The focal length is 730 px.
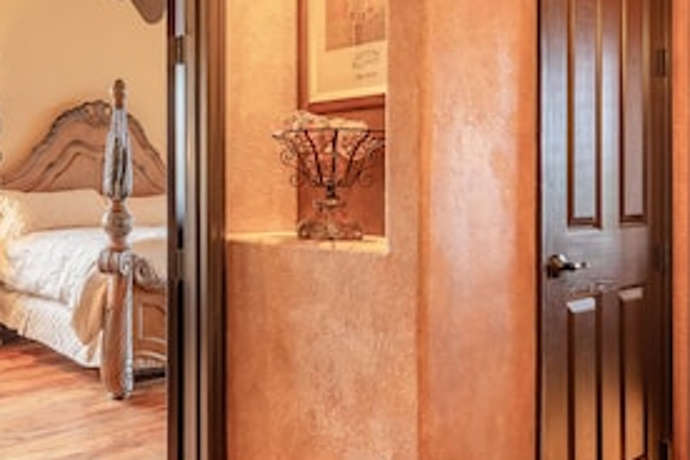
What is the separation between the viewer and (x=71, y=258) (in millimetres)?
4273

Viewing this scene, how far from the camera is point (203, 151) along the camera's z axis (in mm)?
2030

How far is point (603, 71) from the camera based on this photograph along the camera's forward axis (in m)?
2.24

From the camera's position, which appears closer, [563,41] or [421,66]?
[421,66]

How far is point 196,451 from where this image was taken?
215 centimetres

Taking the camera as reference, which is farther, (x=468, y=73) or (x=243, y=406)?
(x=243, y=406)

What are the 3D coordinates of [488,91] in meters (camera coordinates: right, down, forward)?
(0.34, -0.34, 1.80)

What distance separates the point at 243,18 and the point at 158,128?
4557 mm

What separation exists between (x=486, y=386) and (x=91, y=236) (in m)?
3.51

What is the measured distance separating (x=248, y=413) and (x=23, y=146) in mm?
4345

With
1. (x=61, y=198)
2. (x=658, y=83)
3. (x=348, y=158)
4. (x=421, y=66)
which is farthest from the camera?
(x=61, y=198)

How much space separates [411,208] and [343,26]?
0.76m

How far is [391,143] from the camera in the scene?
170 cm

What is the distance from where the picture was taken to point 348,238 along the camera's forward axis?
1956 millimetres

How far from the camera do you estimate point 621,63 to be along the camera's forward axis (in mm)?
2340

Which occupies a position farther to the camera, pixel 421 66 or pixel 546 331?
pixel 546 331

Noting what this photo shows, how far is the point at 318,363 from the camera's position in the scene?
1879 mm

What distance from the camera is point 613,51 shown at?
7.54 ft

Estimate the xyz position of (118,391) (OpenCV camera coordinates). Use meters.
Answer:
(-1.24, 0.87, 3.87)

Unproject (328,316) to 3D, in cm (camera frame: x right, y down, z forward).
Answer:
(-5, 21, 185)

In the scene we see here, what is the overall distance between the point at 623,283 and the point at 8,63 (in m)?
4.87

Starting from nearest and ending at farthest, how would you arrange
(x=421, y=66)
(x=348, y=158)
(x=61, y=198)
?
(x=421, y=66) < (x=348, y=158) < (x=61, y=198)

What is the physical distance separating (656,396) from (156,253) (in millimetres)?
2664
